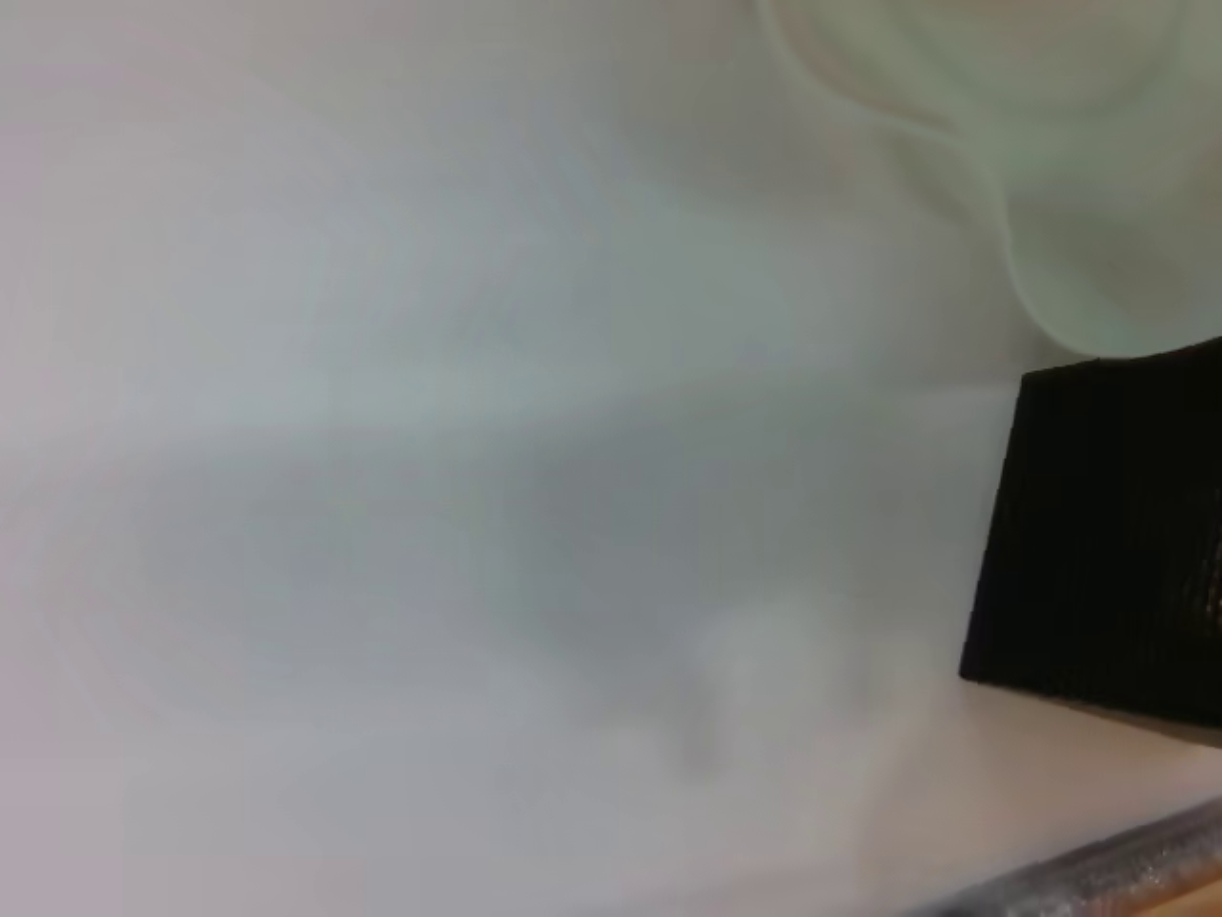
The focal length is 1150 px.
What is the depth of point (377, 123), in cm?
22.0
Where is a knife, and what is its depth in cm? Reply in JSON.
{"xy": [1117, 866], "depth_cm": 26.1}
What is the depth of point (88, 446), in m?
0.198
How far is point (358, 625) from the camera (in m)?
0.211
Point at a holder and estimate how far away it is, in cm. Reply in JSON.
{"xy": [1110, 553], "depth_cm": 22.2}
